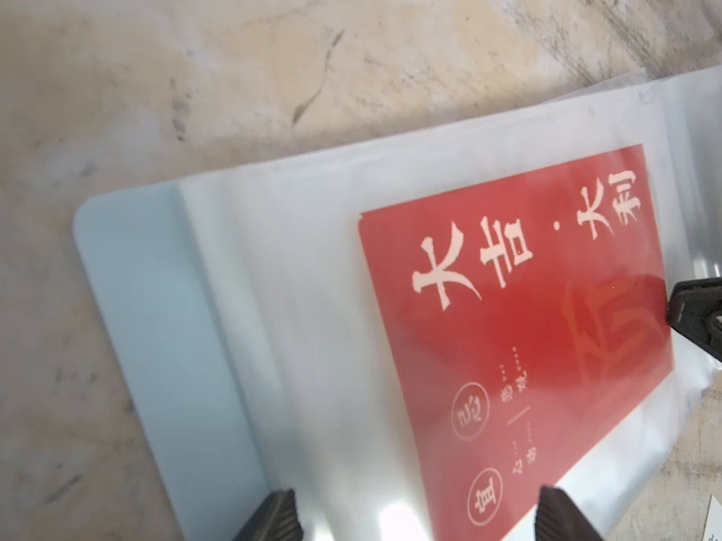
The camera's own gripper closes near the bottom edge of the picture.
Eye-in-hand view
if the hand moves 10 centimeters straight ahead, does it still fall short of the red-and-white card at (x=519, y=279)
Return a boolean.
false
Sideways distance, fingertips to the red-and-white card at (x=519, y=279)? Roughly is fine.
right 3 centimeters
